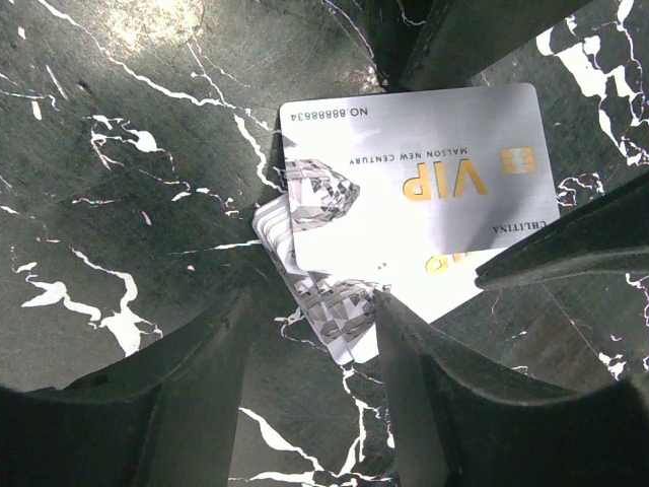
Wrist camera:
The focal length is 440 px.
Question: Exceeds 9.3 cm in width: the white VIP credit card at x=419, y=175?
1) Yes
2) No
Answer: 2) No

Question: longest dimension the white VIP credit card at x=419, y=175
1) 37.7 cm
2) 17.9 cm
3) 8.5 cm
4) 4.0 cm
Answer: 3) 8.5 cm

Question: What is the distance between the camera and the white VIP credit card at x=419, y=175?
1) 13.9 cm
2) 30.5 cm
Answer: 1) 13.9 cm

